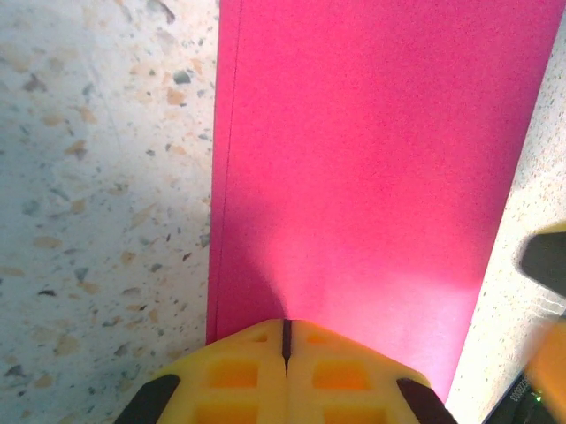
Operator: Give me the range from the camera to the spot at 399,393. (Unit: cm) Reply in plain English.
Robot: The camera is separated from the spot at 399,393 by 5.6 centimetres.
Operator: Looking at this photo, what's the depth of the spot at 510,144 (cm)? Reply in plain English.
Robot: Measured from the camera, the spot at 510,144 is 15.7 centimetres away.
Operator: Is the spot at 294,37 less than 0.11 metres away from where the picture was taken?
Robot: Yes.
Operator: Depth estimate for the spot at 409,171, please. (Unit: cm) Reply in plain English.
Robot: The camera is separated from the spot at 409,171 by 10.7 centimetres.
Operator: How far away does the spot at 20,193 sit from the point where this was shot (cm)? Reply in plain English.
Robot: The distance between the lens and the spot at 20,193 is 5.1 centimetres.
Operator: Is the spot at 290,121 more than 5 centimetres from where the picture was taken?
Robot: Yes.
